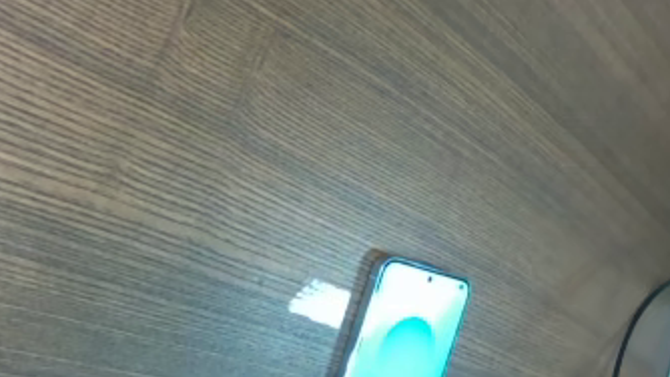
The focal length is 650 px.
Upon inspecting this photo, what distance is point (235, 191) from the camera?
0.870 feet

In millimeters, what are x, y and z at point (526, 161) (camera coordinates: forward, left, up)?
(385, -111, 15)

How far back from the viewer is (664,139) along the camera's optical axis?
483mm

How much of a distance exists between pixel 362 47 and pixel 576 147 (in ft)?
0.614

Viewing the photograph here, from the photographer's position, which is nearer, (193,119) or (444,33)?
(193,119)

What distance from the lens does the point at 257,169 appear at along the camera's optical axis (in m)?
0.270

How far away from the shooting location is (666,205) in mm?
502

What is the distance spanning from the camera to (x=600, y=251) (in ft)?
1.485

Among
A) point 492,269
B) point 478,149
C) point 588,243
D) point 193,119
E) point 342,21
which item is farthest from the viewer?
point 588,243

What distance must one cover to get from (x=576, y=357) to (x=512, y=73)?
21.6 cm

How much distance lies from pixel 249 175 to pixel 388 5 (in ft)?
0.340

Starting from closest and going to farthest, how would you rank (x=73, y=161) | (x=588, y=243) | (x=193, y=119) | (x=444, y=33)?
(x=73, y=161) → (x=193, y=119) → (x=444, y=33) → (x=588, y=243)

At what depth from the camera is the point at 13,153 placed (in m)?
0.210

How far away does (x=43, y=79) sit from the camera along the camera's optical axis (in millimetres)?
213

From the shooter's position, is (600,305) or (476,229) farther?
(600,305)

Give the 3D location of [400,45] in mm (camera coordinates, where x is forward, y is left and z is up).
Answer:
(310, -30, 67)

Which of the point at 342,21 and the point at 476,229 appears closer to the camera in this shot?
the point at 342,21

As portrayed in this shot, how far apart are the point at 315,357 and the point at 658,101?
0.322m

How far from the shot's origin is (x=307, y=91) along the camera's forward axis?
0.920ft

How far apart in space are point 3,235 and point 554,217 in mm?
318

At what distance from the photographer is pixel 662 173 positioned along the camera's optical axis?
0.490 meters

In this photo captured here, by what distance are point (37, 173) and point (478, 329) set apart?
262mm

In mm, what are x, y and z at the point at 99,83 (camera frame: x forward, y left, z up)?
(225, 82, 37)
